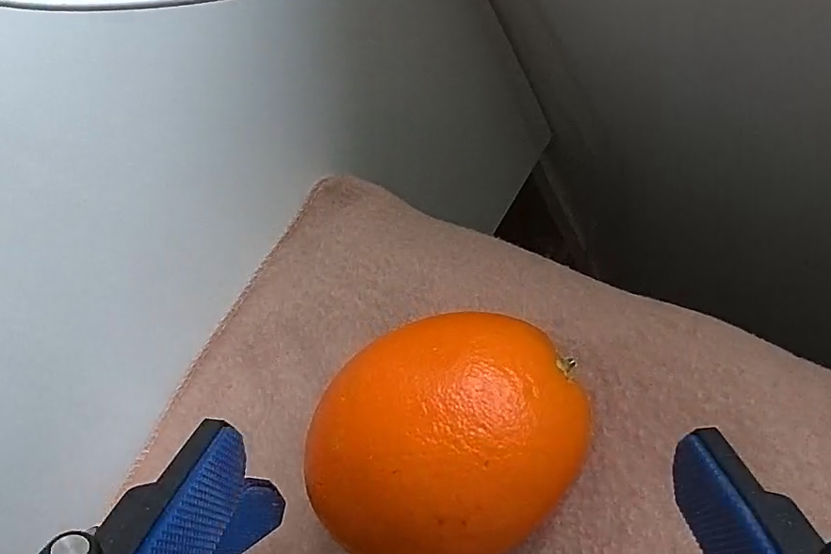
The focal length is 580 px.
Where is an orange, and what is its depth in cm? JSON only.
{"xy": [448, 440], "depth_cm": 11.9}
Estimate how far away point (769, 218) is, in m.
0.30
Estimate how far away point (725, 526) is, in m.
0.09
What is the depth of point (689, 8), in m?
0.22
